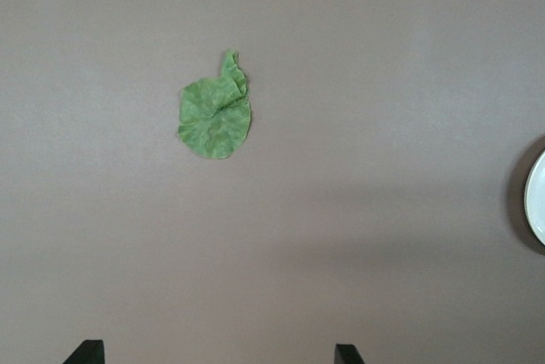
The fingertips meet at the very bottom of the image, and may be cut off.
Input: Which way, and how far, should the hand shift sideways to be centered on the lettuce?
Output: 1.3 in left
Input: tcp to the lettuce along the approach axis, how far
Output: 16.2 in
